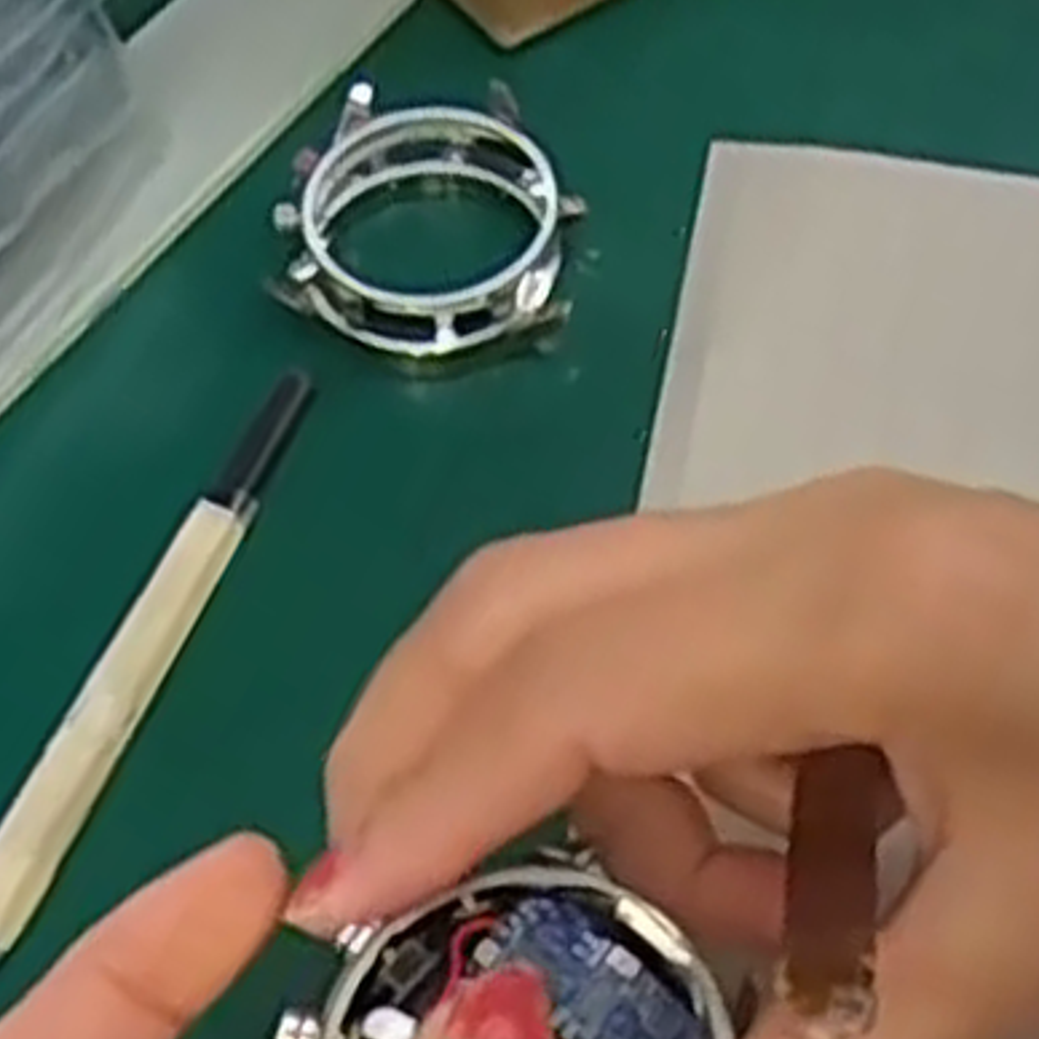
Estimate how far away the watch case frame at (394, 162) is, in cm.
33.7
